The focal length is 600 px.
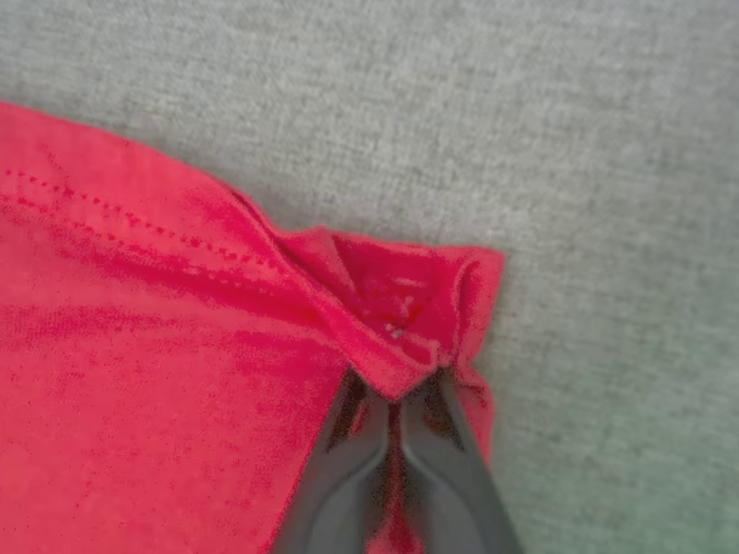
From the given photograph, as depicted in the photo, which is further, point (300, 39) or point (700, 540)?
point (300, 39)

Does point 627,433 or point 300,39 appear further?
point 300,39

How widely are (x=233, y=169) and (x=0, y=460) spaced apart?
81mm

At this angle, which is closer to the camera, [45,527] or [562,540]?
[562,540]

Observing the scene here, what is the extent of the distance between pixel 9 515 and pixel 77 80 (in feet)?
0.31

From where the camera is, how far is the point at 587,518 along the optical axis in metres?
0.10

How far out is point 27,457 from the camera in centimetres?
12.2

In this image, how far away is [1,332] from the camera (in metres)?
0.13

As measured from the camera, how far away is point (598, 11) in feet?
0.35

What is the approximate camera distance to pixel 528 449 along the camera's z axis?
0.331 ft

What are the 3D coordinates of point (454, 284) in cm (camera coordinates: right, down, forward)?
(1.5, 0.1, 10.3)

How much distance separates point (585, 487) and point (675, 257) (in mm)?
42

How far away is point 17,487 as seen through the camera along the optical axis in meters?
0.12

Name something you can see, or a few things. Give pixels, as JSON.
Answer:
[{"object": "red hem", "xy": [416, 307]}]

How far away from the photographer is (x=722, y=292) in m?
0.10

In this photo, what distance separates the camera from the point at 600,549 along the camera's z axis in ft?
0.30

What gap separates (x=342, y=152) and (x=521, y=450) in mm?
66

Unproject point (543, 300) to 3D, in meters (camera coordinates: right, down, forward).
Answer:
(0.031, 0.004, 0.105)
